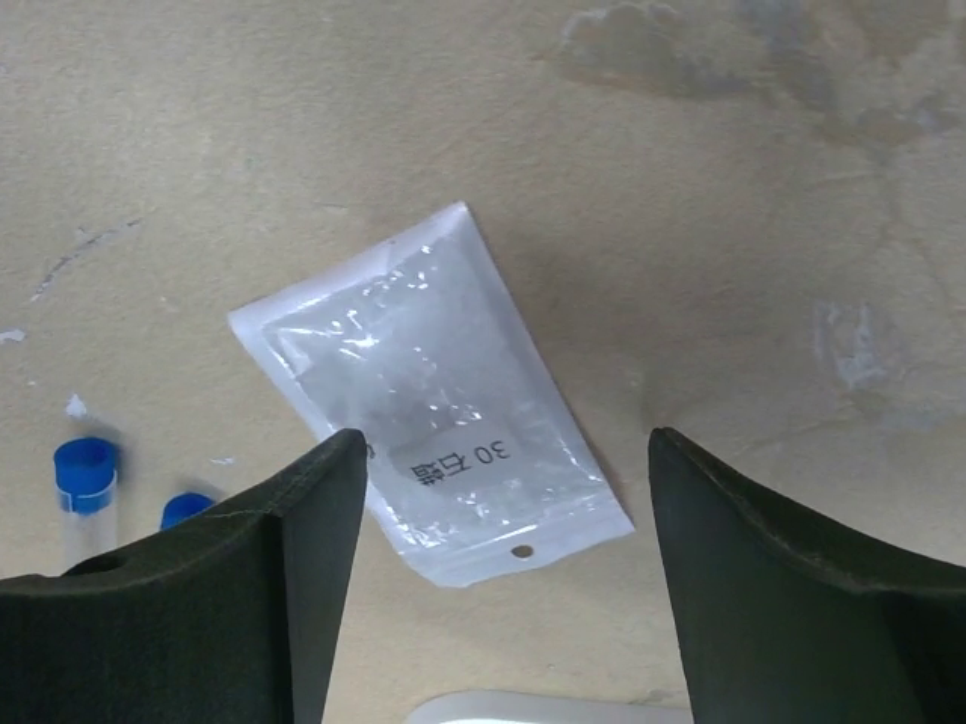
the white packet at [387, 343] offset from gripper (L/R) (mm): left 26
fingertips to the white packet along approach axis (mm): 14
